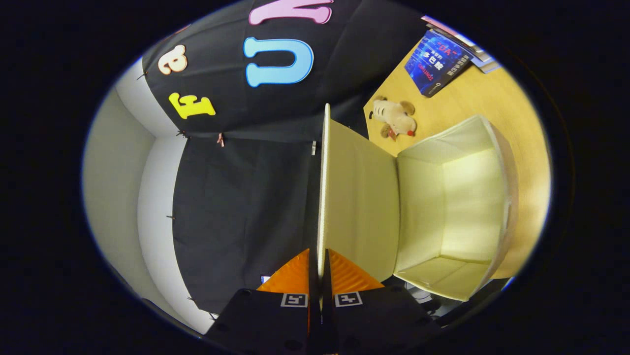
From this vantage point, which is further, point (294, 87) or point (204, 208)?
point (204, 208)

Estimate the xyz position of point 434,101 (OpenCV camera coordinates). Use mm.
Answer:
(327, -268, 312)

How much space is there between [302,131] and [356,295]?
1094 mm

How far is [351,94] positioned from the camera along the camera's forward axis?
0.71 m

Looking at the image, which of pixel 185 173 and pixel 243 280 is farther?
pixel 185 173

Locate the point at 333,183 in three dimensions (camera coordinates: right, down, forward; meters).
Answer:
(0.014, 0.000, 0.159)

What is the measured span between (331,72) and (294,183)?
0.76m

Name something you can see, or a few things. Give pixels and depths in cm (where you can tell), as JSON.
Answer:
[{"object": "blue book", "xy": [438, 61]}, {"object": "black cloth wall", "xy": [236, 197], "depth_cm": 90.2}, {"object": "white panel", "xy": [152, 207]}, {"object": "light wooden table", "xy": [517, 113]}, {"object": "storage box lid", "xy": [362, 197], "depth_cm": 18.6}, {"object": "small plush toy dog", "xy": [396, 118], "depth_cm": 44.2}]

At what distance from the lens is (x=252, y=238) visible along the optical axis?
2.808ft

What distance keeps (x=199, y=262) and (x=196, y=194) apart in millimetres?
527

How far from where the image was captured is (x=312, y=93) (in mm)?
707

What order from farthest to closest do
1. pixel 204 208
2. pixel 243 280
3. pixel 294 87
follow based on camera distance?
1. pixel 204 208
2. pixel 243 280
3. pixel 294 87

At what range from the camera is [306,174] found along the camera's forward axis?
104.4 centimetres

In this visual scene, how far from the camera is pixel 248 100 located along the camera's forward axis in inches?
27.64

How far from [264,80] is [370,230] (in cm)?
80.4

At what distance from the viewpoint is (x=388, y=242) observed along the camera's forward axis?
0.21 metres

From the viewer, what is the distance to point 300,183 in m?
1.02

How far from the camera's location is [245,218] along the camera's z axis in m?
0.88
